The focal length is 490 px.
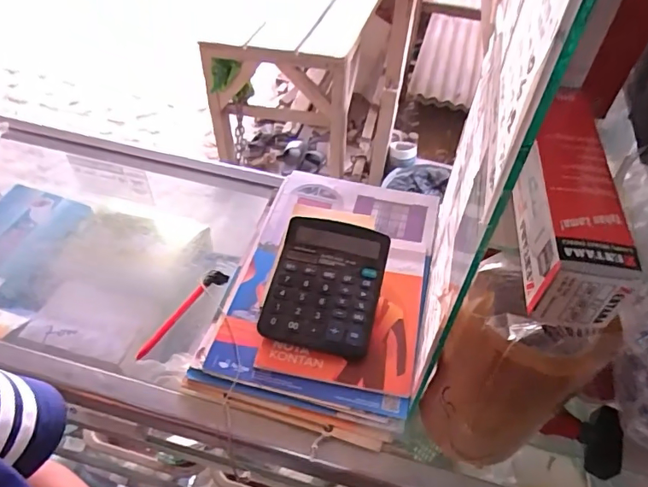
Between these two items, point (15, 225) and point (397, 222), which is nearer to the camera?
point (397, 222)

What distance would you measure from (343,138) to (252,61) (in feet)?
2.15

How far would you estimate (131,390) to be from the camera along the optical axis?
488 mm

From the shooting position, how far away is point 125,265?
25.30 inches

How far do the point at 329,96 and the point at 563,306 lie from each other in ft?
7.26

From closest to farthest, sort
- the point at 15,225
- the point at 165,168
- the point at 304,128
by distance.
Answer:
the point at 165,168
the point at 15,225
the point at 304,128

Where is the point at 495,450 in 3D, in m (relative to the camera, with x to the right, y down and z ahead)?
(0.164, 0.198, 0.446)

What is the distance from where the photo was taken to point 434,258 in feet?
1.89

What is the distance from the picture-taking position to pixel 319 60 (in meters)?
2.12

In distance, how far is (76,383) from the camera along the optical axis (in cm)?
48.9

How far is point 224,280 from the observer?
0.59 meters

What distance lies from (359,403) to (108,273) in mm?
378

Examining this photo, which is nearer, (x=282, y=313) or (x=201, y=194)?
(x=282, y=313)

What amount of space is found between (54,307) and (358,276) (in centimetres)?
44.6

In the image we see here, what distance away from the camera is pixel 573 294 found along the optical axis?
23.6 cm

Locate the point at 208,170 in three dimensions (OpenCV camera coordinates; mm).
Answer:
(-173, -107, 741)

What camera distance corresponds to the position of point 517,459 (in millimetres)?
612

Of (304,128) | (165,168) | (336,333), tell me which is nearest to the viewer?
(336,333)

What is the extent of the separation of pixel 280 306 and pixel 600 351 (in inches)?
12.28

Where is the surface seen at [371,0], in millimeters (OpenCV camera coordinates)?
(241, -1211, 2565)

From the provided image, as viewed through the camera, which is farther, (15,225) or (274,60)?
(274,60)

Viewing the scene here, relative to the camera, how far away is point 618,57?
1.114ft

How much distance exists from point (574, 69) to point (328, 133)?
2.36 m
